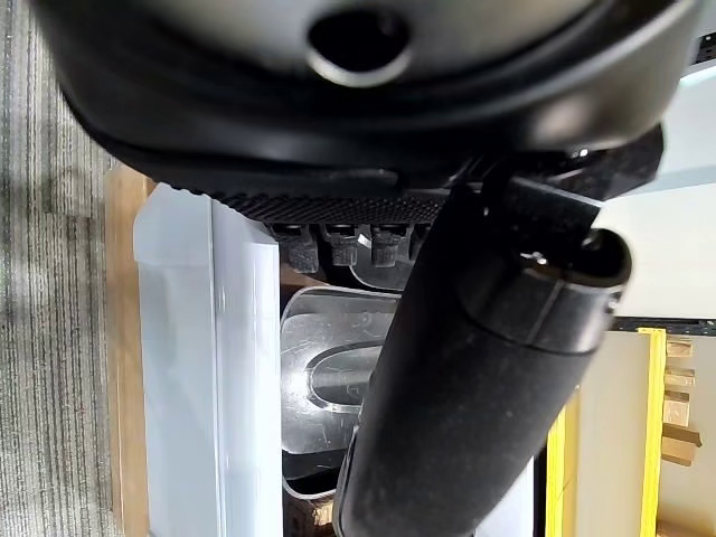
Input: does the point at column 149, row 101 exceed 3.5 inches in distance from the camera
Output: no
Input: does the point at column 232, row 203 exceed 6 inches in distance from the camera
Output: no
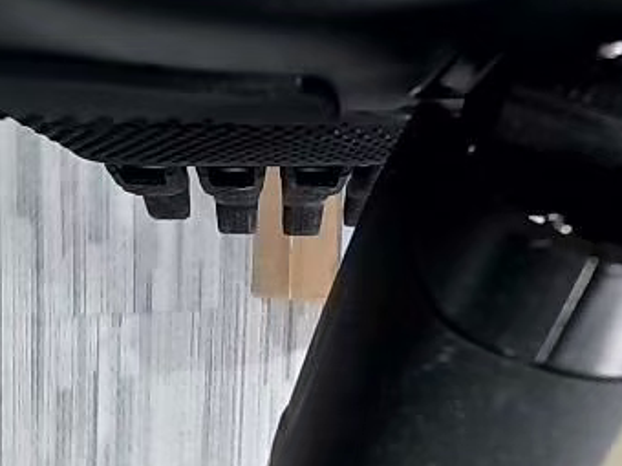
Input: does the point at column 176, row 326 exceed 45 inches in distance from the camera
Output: no
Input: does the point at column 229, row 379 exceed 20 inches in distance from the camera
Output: yes
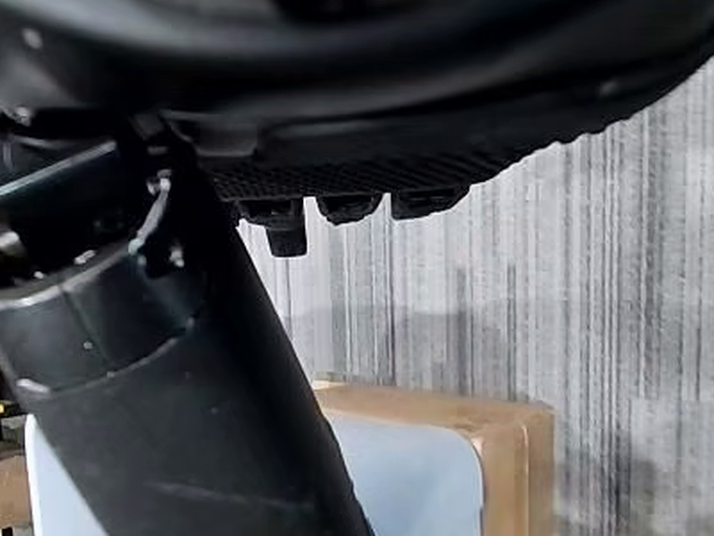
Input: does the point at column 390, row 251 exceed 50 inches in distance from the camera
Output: no
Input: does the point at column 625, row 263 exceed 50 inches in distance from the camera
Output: no
